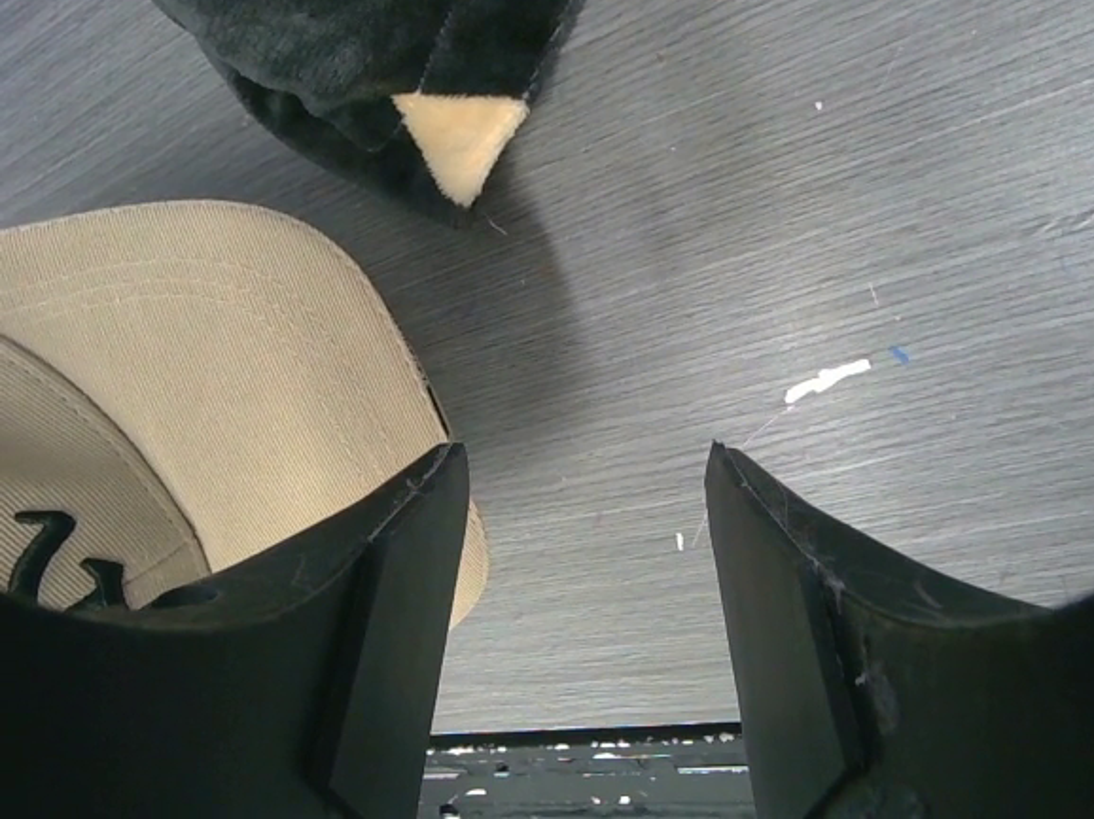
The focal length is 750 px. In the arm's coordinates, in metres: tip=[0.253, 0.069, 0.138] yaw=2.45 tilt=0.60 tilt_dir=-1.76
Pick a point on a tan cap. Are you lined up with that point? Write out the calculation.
Tan cap: pixel (173, 347)
Spot straight below the gripper: (703, 305)
Error right in the picture ≈ -0.119 m
Error up in the picture ≈ 0.009 m (measured in the arm's xy plane; from this camera angle, the point appears below the landing spot)
Picture right, in the arm's axes = (cos(yaw), sin(yaw)) = (cos(2.45), sin(2.45)) = (-0.770, 0.638)
Picture up, in the arm's axes = (-sin(yaw), cos(yaw)) = (-0.638, -0.770)
Move = error right * picture right + error up * picture up = -0.119 * (-0.770, 0.638) + 0.009 * (-0.638, -0.770) = (0.086, -0.083) m
Goal = tip + move = (0.253, 0.069) + (0.086, -0.083) = (0.339, -0.014) m
Length of the move = sqrt(0.086^2 + (-0.083)^2) = 0.120 m
Lined up (within 0.02 m)? 0.120 >= 0.02, so no
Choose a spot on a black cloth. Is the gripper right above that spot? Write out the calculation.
Black cloth: pixel (324, 8)
Spot straight below the gripper: (703, 305)
Error right in the picture ≈ -0.097 m
Error up in the picture ≈ 0.094 m
Picture right, in the arm's axes = (cos(yaw), sin(yaw)) = (cos(2.45), sin(2.45)) = (-0.770, 0.638)
Picture up, in the arm's axes = (-sin(yaw), cos(yaw)) = (-0.638, -0.770)
Move = error right * picture right + error up * picture up = -0.097 * (-0.770, 0.638) + 0.094 * (-0.638, -0.770) = (0.015, -0.134) m
Goal = tip + move = (0.253, 0.069) + (0.015, -0.134) = (0.268, -0.065) m
Length of the move = sqrt(0.015^2 + (-0.134)^2) = 0.135 m
Lined up (within 0.02 m)? 0.135 >= 0.02, so no
